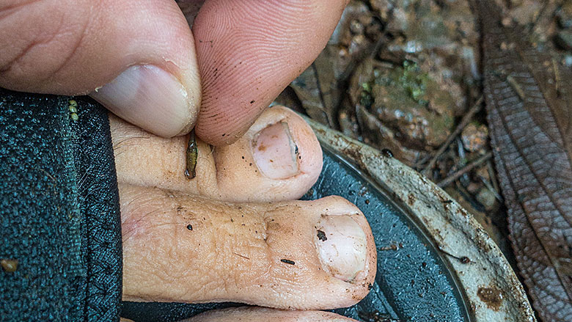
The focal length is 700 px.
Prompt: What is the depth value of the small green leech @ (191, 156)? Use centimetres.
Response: I'd estimate 9.5 centimetres.

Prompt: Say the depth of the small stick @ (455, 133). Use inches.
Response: Its depth is about 5.4 inches.

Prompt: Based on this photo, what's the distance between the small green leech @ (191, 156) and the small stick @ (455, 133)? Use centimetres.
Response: They're about 6.3 centimetres apart.

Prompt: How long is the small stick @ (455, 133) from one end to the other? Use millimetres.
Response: I'd guess 19 millimetres.

